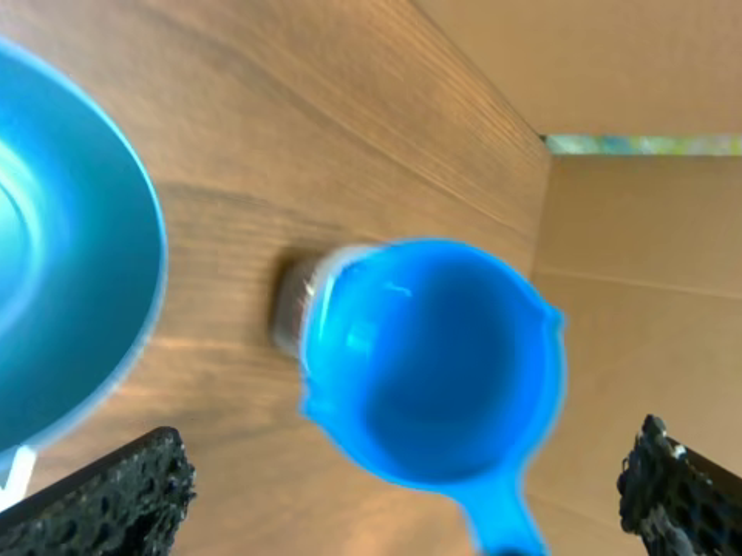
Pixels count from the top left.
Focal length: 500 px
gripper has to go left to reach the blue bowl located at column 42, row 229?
yes

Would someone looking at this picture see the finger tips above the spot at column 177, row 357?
No.

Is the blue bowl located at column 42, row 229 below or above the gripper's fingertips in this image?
The blue bowl located at column 42, row 229 appears above the gripper's fingertips in the image.

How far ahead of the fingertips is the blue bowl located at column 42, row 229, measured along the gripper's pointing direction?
6.9in in the pointing direction.

